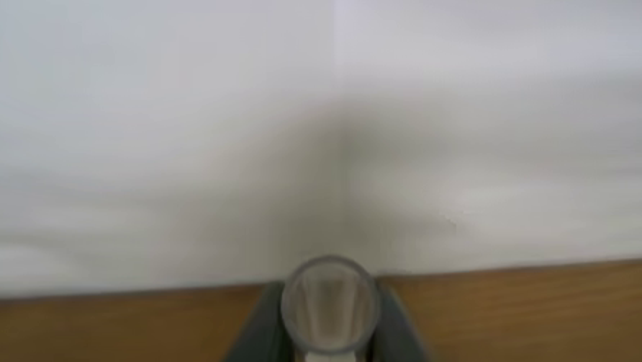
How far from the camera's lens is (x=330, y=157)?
1.063ft

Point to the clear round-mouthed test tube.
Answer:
(330, 307)

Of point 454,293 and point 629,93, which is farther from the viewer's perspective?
point 454,293

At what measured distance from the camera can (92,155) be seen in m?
0.318

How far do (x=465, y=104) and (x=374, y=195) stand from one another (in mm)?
101

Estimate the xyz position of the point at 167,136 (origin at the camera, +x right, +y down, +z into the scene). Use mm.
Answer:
(-99, -29, 307)

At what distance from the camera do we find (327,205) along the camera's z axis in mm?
365

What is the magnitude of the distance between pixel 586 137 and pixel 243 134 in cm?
23.1

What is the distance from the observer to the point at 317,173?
337 mm

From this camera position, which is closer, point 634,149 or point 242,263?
point 634,149

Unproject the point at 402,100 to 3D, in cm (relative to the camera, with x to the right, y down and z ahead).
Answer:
(5.0, -5.0, 28.7)

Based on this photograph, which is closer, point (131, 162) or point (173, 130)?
point (173, 130)

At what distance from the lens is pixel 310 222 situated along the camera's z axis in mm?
380

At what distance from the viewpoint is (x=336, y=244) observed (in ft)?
1.328

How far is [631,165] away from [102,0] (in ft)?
1.187

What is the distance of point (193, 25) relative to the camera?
24.7 centimetres

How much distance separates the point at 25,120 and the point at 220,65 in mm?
134

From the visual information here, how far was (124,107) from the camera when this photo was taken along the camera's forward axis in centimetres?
28.9
